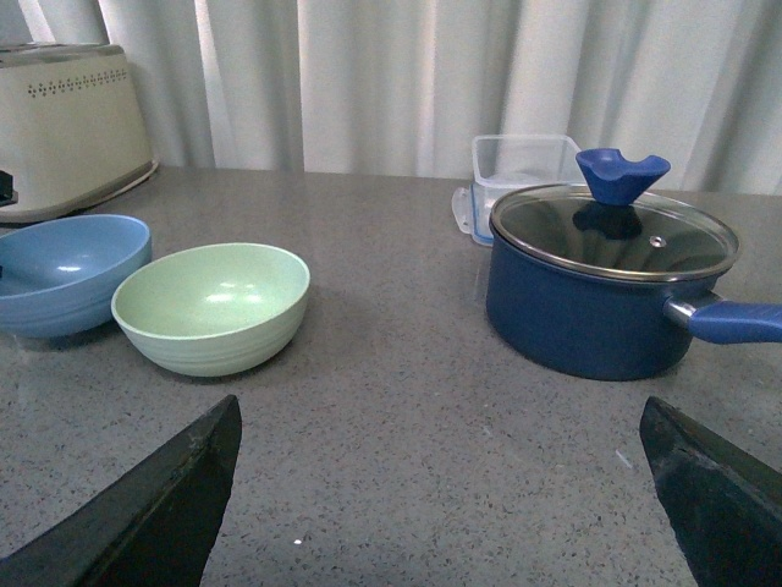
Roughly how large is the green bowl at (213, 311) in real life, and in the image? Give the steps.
Real span ≈ 12.6 cm
Edge pixels: (111, 310), (304, 310)
Apparent span = 304 − 111 = 193 px
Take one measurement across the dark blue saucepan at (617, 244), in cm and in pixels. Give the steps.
Real span ≈ 17.0 cm
Edge pixels: (592, 150), (652, 376)
Apparent span = √((652 − 592)² + (376 − 150)²) = 234 px
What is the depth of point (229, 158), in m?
0.797
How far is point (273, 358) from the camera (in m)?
0.368
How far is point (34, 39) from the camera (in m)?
0.745
